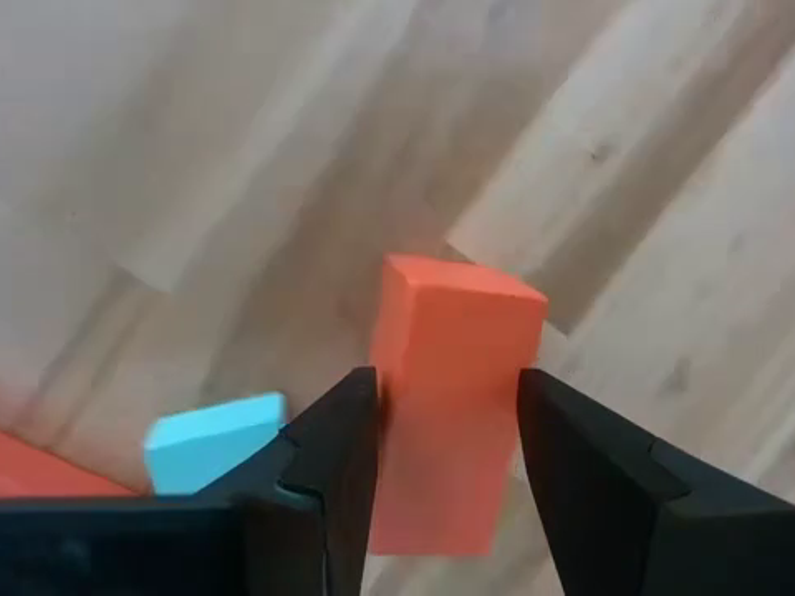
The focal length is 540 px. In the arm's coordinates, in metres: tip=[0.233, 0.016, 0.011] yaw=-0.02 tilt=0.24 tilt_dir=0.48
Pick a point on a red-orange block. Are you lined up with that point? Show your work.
Red-orange block: pixel (449, 398)
Where the gripper would land: (462, 396)
Offset right in the picture ≈ -0.003 m
Offset up in the picture ≈ 0.001 m
Picture right, in the arm's axes = (cos(yaw), sin(yaw)) = (cos(-0.02), sin(-0.02)) = (1.000, -0.020)
Picture up, in the arm's axes = (-sin(yaw), cos(yaw)) = (0.020, 1.000)
Move = offset right · picture right + offset up · picture up = -0.003 · (1.000, -0.020) + 0.001 · (0.020, 1.000) = (-0.003, 0.001) m
New position = tip + move = (0.233, 0.016) + (-0.003, 0.001) = (0.230, 0.017) m
Length of the move = √((-0.003)² + 0.001²) = 0.003 m
Lined up (within 0.02 m)? 0.003 < 0.02, so yes
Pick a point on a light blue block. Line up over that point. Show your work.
Light blue block: pixel (216, 439)
Where the gripper would land: (462, 396)
Offset right in the picture ≈ -0.052 m
Offset up in the picture ≈ -0.012 m
Picture right, in the arm's axes = (cos(yaw), sin(yaw)) = (cos(-0.02), sin(-0.02)) = (1.000, -0.020)
Picture up, in the arm's axes = (-sin(yaw), cos(yaw)) = (0.020, 1.000)
Move = offset right · picture right + offset up · picture up = -0.052 · (1.000, -0.020) + (-0.012) · (0.020, 1.000) = (-0.052, -0.011) m
New position = tip + move = (0.233, 0.016) + (-0.052, -0.011) = (0.181, 0.005) m
Length of the move = √((-0.052)² + (-0.011)²) = 0.053 m
Already lined up (within 0.02 m)? 0.053 ≥ 0.02, so no
